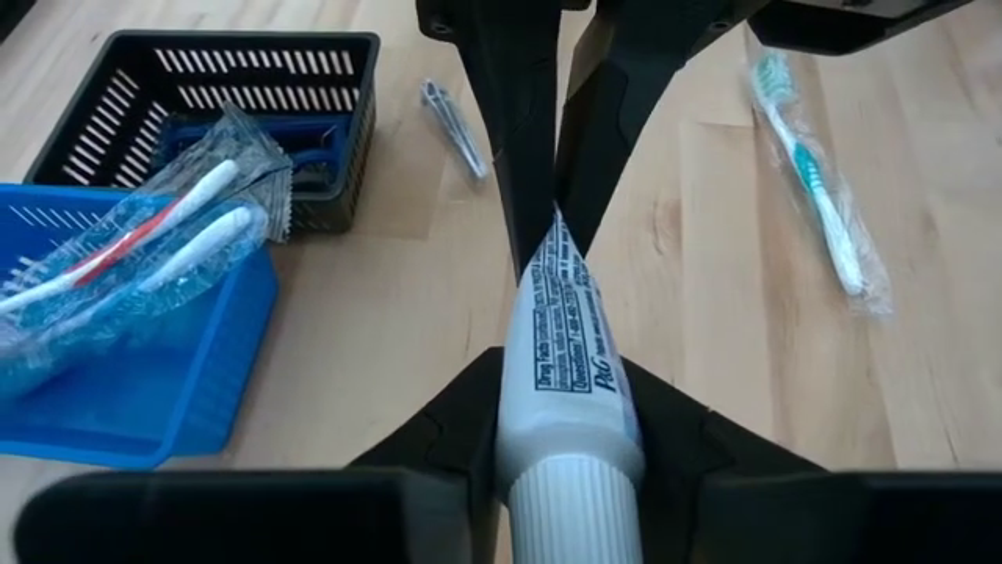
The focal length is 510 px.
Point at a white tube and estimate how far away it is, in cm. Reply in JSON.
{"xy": [569, 430], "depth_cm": 6.9}
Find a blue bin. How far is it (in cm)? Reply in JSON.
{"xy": [141, 408], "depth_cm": 23.7}
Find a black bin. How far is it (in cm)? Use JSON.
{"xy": [165, 72], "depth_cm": 29.8}
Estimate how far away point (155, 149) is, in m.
0.30
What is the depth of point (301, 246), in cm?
27.8
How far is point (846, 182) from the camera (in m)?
0.29
